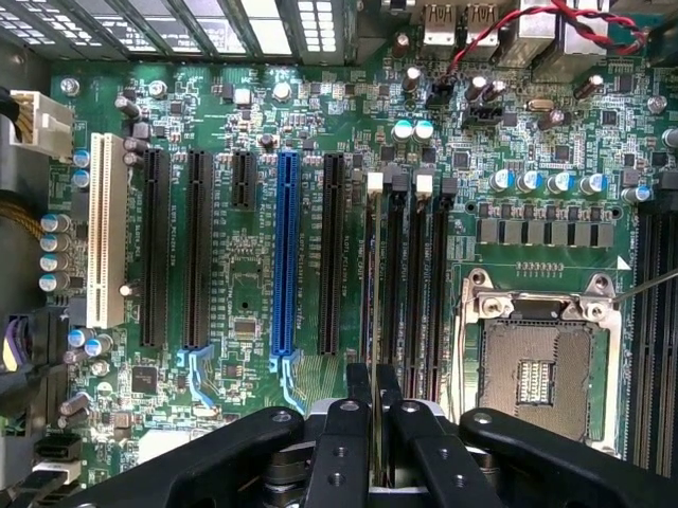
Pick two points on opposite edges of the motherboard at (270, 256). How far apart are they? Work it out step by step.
Physical span ≈ 26.8 cm
Endpoints: (60, 267), (637, 237)
Apparent span = sqrt((637 - 60)^2 + (267 - 237)^2) = 578 px
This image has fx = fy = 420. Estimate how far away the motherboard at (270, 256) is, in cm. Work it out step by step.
Distance = focal length * physical span / apparent span = 420 * 26.8 / 578 = 19.5 cm
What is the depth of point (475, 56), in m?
0.18
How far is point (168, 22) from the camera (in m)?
0.16
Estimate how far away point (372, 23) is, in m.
0.18
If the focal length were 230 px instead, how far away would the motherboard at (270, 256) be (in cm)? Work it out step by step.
Distance = focal length * physical span / apparent span = 230 * 26.8 / 578 = 10.7 cm
